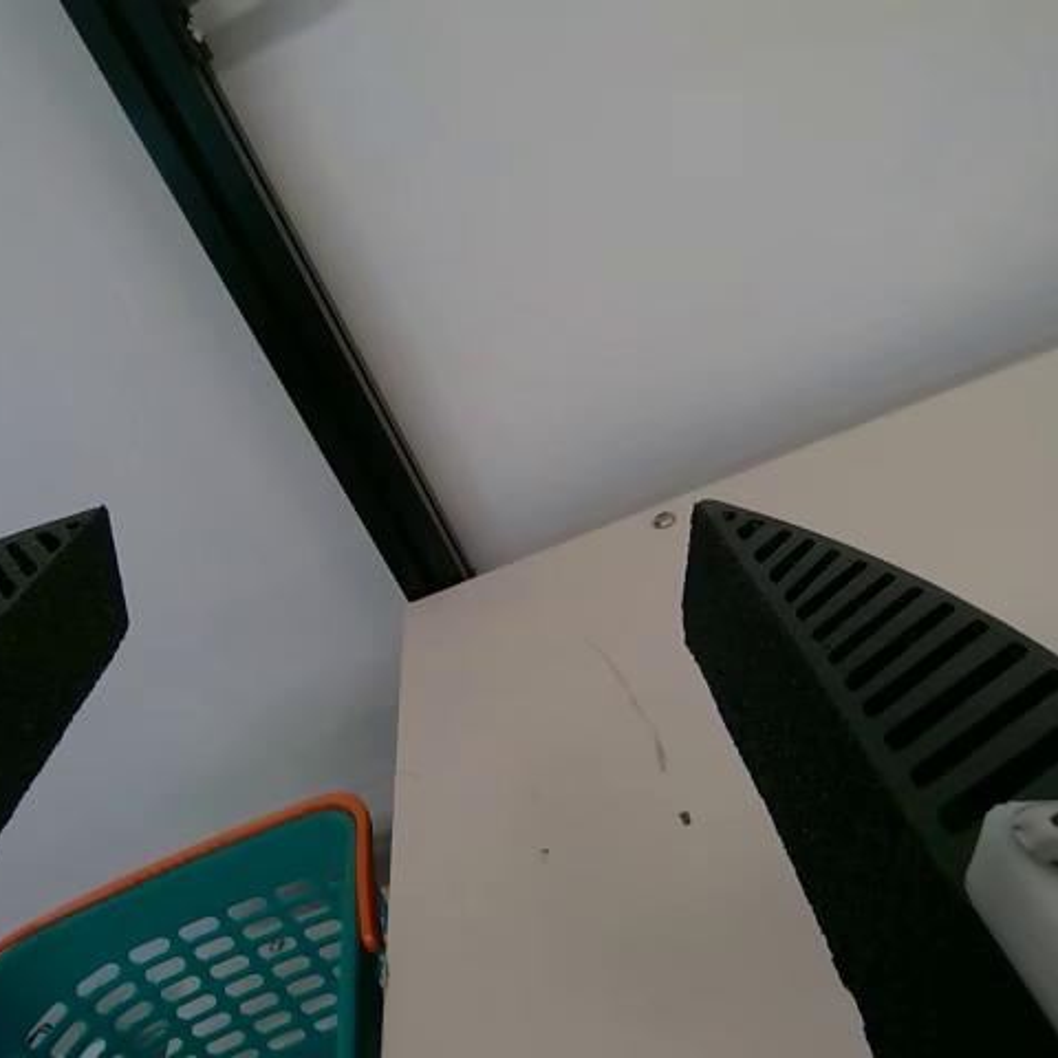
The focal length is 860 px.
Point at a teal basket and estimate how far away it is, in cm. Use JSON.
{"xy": [232, 953], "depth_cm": 53.8}
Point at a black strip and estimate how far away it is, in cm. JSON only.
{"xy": [139, 42], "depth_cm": 41.3}
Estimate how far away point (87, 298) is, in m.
0.502
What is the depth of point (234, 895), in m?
0.523
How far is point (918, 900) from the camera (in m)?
0.071
